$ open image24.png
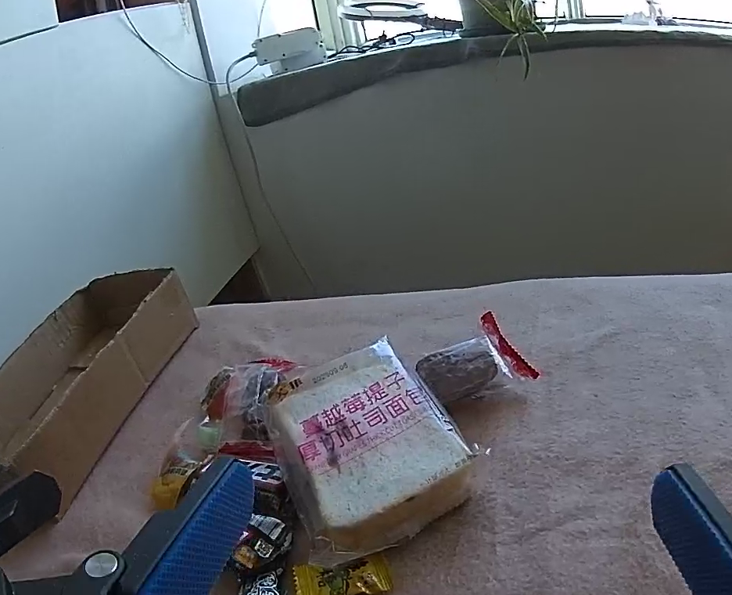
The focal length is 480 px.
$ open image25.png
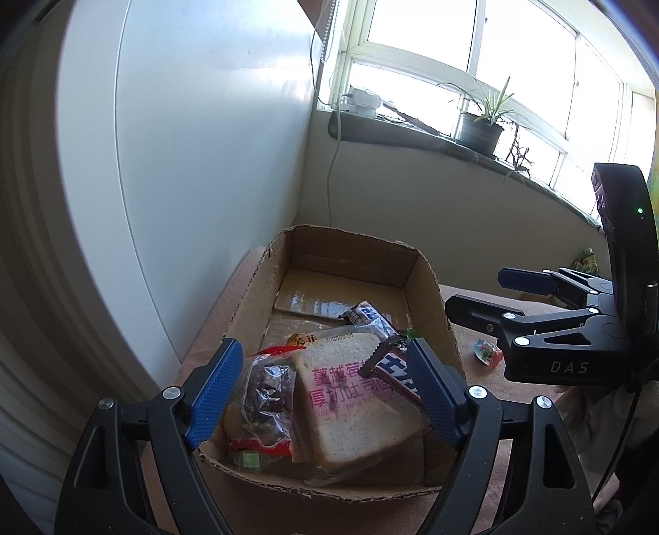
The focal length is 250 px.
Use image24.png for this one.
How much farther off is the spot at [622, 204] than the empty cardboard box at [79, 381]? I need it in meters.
0.381m.
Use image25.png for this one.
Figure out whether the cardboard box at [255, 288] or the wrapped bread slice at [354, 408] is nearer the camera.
The wrapped bread slice.
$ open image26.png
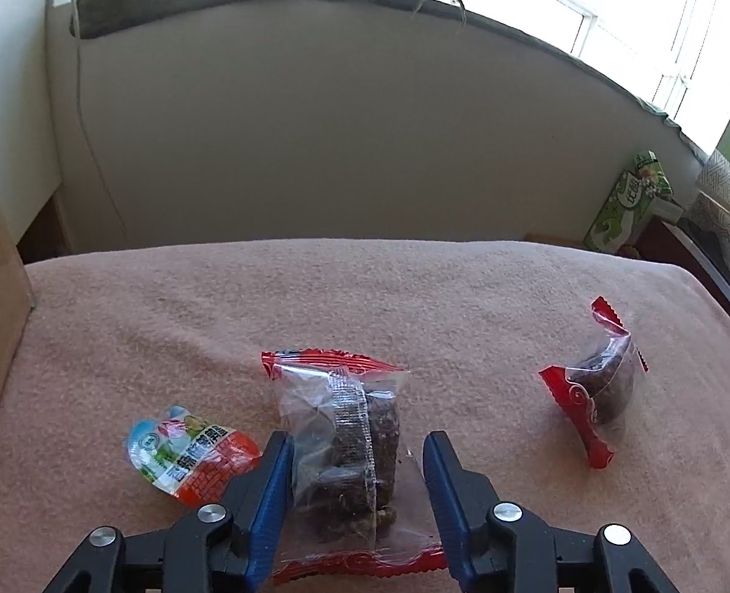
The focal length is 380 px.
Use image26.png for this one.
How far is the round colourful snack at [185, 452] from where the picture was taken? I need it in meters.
0.095m.
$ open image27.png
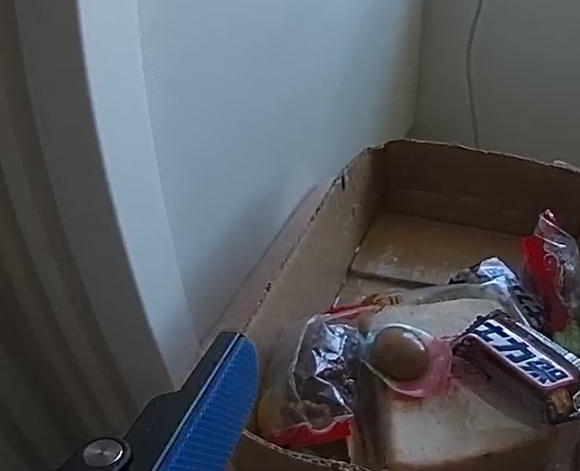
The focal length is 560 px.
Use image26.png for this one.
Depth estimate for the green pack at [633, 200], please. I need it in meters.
0.723m.
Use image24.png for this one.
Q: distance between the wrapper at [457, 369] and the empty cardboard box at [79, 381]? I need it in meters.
0.275m.
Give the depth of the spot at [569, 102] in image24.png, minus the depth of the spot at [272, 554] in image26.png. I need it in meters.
0.570m.
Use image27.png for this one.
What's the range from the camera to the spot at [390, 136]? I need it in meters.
0.707m.
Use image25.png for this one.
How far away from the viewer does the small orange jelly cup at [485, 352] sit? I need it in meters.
0.234m.
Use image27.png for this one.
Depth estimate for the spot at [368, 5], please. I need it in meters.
0.505m.
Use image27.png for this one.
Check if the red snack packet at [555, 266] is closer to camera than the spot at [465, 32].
Yes.
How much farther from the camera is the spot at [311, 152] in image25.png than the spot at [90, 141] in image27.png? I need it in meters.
0.427m.
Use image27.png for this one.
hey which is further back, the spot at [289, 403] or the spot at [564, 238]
The spot at [564, 238].
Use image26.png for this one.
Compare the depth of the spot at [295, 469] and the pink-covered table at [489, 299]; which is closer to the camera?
The spot at [295, 469].
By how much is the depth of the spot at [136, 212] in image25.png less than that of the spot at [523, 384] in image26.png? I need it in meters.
0.049m.
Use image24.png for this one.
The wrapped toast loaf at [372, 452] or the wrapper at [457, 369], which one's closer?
The wrapped toast loaf.
